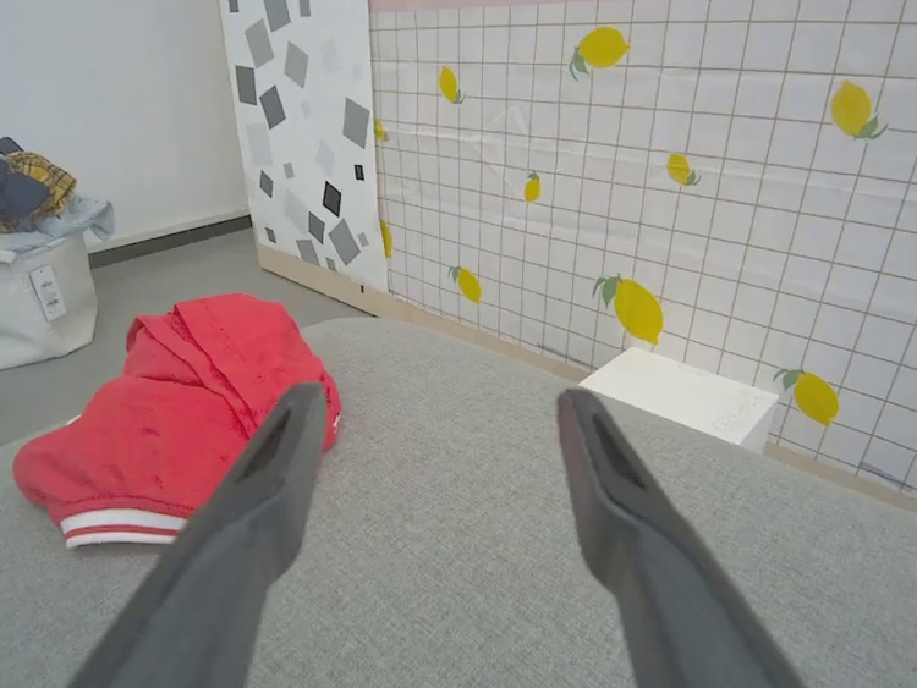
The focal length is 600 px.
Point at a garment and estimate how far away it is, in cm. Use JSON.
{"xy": [122, 473], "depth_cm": 29.9}
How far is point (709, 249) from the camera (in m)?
0.82
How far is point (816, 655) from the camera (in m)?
0.23
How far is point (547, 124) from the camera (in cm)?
93.2
